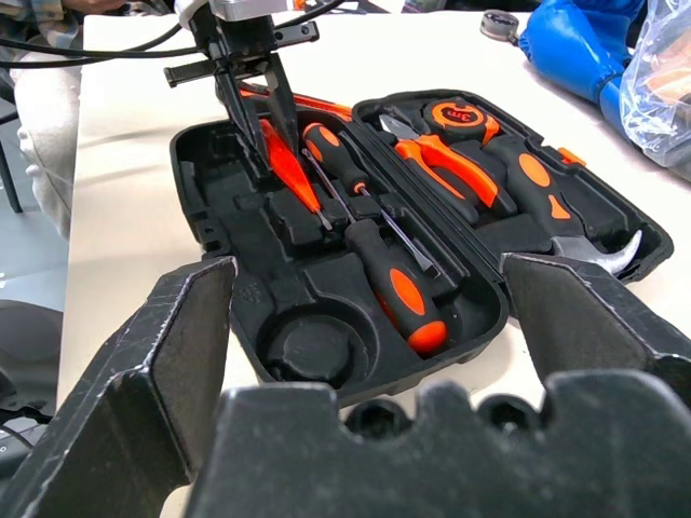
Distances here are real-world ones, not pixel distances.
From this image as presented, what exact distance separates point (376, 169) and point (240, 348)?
6.44 inches

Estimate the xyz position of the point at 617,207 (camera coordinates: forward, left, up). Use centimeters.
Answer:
(30.5, -20.0, 3.5)

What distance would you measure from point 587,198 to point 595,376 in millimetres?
307

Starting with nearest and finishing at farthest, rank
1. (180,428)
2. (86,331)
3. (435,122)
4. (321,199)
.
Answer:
(180,428) < (86,331) < (321,199) < (435,122)

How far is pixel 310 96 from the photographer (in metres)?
0.409

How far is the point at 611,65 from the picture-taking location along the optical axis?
1.391 ft

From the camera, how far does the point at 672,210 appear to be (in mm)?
343

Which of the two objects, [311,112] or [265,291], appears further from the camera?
[311,112]

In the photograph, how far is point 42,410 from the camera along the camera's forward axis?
365mm

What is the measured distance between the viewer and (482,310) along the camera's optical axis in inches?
9.24

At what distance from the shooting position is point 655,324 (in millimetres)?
61

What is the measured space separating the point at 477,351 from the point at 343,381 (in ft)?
0.230

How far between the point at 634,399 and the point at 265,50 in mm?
286

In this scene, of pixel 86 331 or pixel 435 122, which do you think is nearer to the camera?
pixel 86 331

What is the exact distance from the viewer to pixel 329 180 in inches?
11.87

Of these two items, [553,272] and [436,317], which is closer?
[553,272]

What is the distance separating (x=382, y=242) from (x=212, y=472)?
0.722 ft

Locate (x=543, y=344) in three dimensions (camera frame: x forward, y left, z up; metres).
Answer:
(0.085, -0.041, -0.018)

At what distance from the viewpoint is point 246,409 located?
0.048 meters

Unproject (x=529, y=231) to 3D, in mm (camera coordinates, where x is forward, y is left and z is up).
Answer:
(278, -124, 17)

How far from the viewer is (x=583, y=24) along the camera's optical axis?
45.3 cm

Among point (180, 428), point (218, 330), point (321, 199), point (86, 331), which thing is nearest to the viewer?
point (180, 428)

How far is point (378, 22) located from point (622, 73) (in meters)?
0.363
